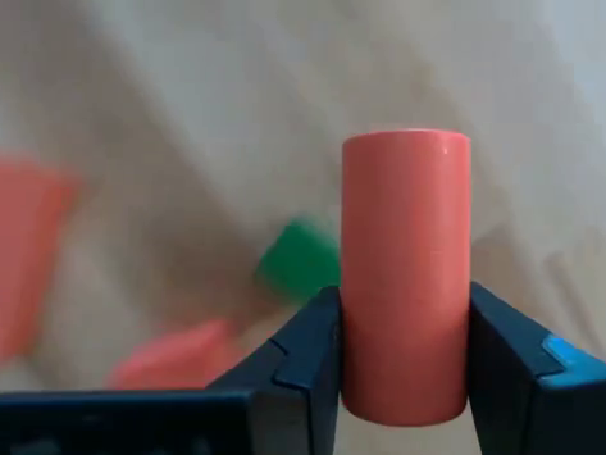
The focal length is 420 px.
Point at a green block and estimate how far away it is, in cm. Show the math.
Location: (299, 268)
Opposite edges: (281, 294), (327, 235)
Apparent span = √((327 − 281)² + (294 − 235)²) = 75 px
Actual span ≈ 2.5 cm
Distance = focal length × actual span ÷ apparent span = 420 × 2.5 ÷ 75 = 14.0 cm
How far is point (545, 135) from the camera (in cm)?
16.3
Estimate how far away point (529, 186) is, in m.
0.164
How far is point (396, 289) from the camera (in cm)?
8.3
